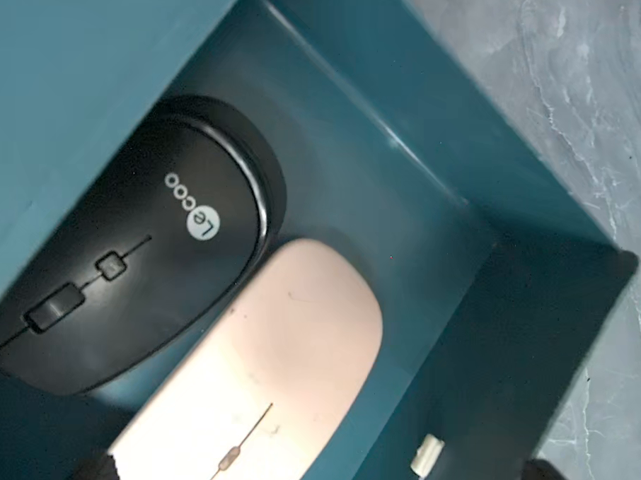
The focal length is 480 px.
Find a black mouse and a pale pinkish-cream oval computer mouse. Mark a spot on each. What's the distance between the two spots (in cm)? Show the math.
Black mouse: at (160, 242), depth ≈ 13.6 cm
Pale pinkish-cream oval computer mouse: at (245, 413), depth ≈ 15.6 cm
Offset across the image ≈ 5.7 cm
Depth offset = 15.6 − 13.6 = 2.0 cm
Straight-line distance = √(offset across the image² + depth offset²) = √(5.7² + 2.0²) = 6.0 cm
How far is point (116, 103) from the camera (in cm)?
10.3
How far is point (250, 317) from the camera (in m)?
0.159
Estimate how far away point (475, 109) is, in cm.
15.2
